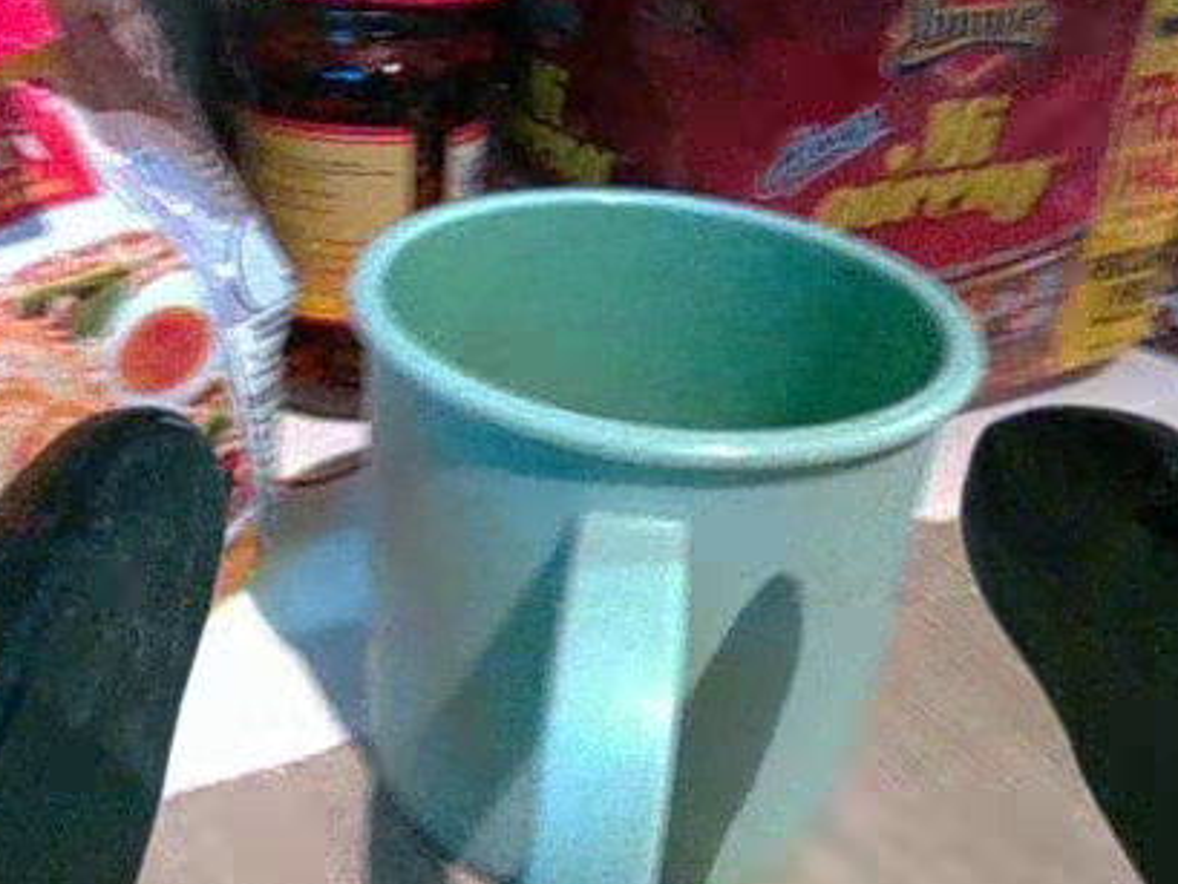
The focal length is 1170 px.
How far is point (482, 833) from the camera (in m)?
0.16
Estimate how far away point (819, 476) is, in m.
0.13
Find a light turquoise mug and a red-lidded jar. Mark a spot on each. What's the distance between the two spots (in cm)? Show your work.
Light turquoise mug: pixel (730, 513), depth ≈ 13.1 cm
Red-lidded jar: pixel (367, 30), depth ≈ 24.3 cm
Difference across the image ≈ 10.2 cm
Depth difference = 24.3 - 13.1 = 11.2 cm
Distance = √(difference across the image² + depth difference²) = √(10.2² + 11.2²) = 15.1 cm
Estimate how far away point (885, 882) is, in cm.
17.2
